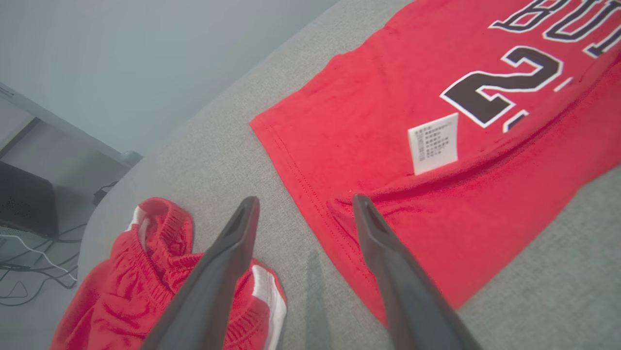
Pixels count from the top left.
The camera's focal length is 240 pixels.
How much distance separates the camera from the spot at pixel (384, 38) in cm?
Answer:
25.8
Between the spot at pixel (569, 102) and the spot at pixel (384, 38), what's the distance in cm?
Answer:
17.0
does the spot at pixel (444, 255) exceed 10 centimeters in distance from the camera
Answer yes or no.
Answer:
yes
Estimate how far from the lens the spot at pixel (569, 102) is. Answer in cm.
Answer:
15.5
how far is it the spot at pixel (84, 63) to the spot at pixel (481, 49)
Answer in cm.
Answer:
63.6
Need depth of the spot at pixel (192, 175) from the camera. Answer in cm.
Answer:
26.9
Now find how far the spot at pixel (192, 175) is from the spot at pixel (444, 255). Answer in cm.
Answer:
25.0
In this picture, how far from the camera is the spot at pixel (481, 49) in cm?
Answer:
20.6
